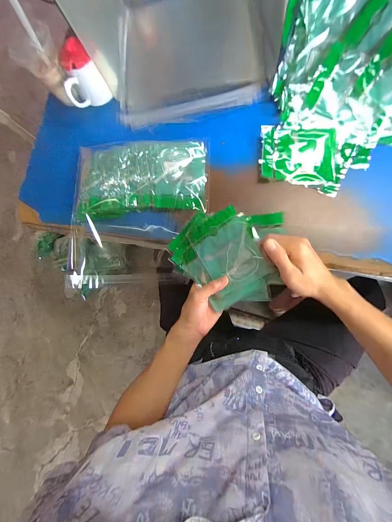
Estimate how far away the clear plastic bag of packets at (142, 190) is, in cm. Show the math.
Endpoints: (130, 142), (130, 279)
True size: about 28.5 cm
Size in the image = 279 - 142 = 137 px
Focal length: about 220 px
Depth = focal length * true size / size in the image = 220 * 28.5 / 137 = 45.8 cm
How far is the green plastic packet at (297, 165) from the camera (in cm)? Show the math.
Endpoints: (259, 167), (347, 168)
True size: about 16.6 cm
Size in the image = sqrt((347 - 259)^2 + (168 - 167)^2) = 88 px
Depth = focal length * true size / size in the image = 220 * 16.6 / 88 = 41.5 cm
